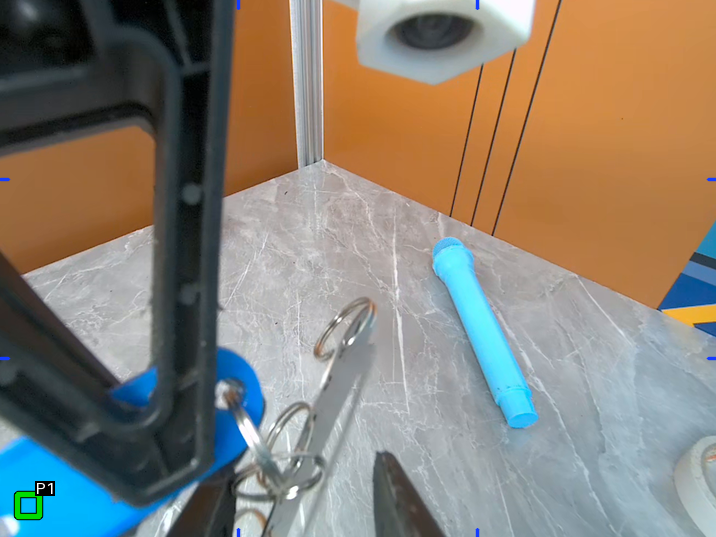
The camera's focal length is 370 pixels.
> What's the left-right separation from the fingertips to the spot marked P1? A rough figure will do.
left: 4cm
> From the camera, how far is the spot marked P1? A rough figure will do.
6cm
